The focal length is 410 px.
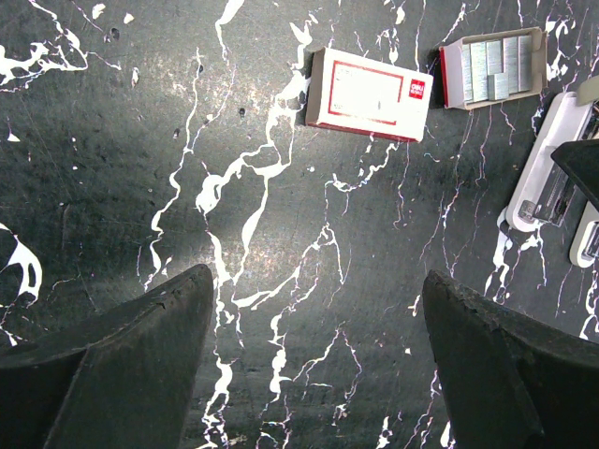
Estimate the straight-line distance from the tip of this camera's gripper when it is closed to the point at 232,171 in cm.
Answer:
8.9

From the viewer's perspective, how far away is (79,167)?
18.8 centimetres

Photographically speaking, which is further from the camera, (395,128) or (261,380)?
(261,380)

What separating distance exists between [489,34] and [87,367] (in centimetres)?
26.4

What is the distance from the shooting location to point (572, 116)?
269mm

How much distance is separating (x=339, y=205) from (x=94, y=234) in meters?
0.129

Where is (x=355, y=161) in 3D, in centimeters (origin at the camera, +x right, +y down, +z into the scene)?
(3.3, -3.7, 23.7)

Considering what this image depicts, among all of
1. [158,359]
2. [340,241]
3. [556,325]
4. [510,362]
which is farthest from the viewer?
[556,325]

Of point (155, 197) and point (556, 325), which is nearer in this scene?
point (155, 197)

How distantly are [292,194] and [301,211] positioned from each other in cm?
1.2

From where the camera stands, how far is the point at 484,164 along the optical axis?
27.4 centimetres

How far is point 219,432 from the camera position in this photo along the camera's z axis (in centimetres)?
24.3

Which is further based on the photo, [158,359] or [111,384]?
[158,359]

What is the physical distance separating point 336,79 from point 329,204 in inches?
2.75

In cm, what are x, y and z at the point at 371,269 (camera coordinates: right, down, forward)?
(4.6, 2.9, 25.8)

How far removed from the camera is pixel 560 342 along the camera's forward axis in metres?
0.076

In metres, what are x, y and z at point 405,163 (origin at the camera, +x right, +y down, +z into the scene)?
(0.067, -0.038, 0.250)

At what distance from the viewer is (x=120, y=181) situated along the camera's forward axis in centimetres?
19.5

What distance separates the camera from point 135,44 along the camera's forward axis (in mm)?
185

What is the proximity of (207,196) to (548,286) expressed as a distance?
0.958 ft

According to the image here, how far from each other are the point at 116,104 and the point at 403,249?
0.184 metres

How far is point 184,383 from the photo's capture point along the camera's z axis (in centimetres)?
12.1

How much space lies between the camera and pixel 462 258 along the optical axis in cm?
28.5

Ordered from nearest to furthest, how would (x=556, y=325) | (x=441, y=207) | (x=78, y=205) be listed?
(x=78, y=205), (x=441, y=207), (x=556, y=325)

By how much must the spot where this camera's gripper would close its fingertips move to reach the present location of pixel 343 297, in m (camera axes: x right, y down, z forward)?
(0.021, 0.027, 0.106)

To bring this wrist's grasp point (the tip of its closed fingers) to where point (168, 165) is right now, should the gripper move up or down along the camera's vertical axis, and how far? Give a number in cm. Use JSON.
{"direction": "up", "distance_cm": 4.8}

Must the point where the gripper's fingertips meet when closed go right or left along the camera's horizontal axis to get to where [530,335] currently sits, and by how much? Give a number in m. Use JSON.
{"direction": "right", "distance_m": 0.042}
